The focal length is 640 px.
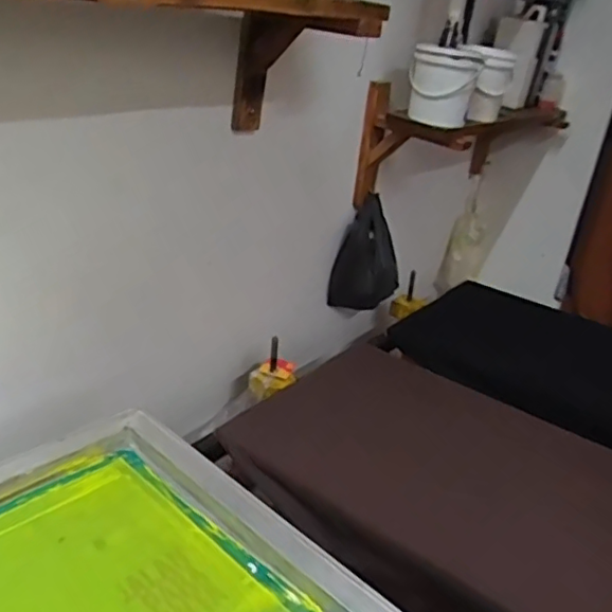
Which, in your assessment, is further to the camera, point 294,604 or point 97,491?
point 97,491

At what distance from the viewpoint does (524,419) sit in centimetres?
108.8

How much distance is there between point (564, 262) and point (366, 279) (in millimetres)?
604

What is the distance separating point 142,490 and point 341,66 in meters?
0.622

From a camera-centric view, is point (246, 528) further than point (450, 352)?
No

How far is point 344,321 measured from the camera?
148.3cm

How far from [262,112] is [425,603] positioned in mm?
773

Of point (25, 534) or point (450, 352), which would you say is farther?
point (450, 352)

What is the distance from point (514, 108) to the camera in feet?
4.755

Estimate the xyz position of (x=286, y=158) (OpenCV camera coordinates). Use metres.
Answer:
(-0.035, -0.263, 1.139)

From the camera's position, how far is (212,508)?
70.3cm

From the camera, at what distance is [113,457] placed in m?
0.786

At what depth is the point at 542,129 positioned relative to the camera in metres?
1.530

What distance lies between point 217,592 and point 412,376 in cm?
65.8

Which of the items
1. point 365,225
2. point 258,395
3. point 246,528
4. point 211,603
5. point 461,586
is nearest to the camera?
point 211,603

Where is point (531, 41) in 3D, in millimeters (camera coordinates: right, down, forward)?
(458, -538, 1304)

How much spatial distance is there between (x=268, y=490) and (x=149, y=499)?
0.822 ft

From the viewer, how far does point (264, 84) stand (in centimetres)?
98.8

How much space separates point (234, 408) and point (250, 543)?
543 millimetres

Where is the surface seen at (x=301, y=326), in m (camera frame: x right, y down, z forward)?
(-0.010, 0.045, 1.406)

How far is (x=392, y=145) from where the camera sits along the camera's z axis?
1237mm

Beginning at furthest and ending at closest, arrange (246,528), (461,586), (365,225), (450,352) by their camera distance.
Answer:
(450,352) > (365,225) > (461,586) > (246,528)

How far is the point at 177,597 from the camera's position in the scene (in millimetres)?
610
